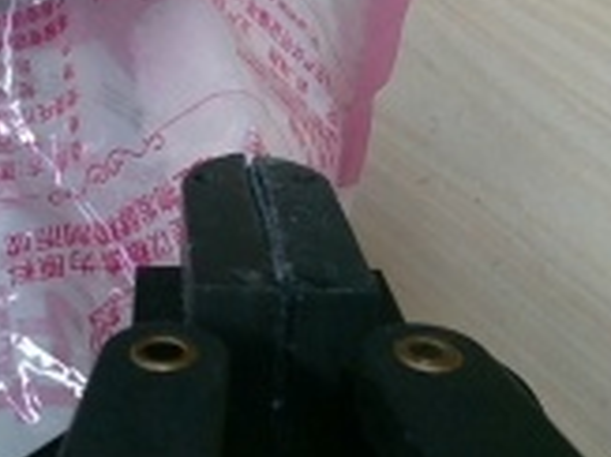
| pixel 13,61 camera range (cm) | 15.3 |
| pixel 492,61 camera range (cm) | 29.1 |
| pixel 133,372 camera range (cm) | 6.9 |
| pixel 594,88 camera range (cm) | 28.1 |
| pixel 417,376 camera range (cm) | 7.2 |
